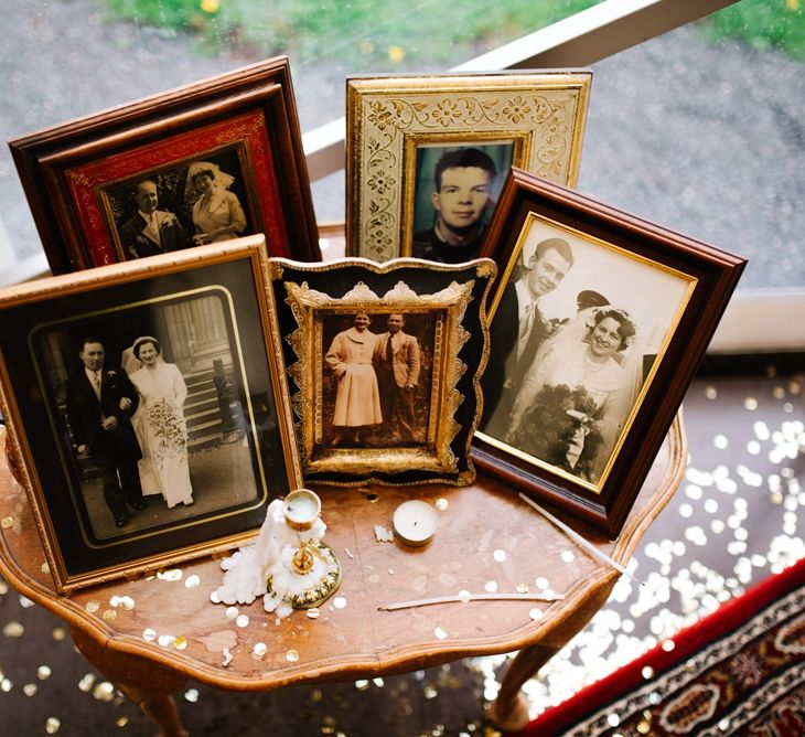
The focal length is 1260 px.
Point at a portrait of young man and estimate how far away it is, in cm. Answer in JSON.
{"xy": [455, 199], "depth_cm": 113.5}
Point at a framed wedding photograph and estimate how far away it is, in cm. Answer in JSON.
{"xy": [589, 344], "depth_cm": 107.0}
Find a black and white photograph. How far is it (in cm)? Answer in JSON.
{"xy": [575, 346], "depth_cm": 107.6}
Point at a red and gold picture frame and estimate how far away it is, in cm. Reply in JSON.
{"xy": [174, 173], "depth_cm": 104.6}
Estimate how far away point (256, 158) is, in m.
1.065
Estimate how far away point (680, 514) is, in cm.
159.1
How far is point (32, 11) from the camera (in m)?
1.225
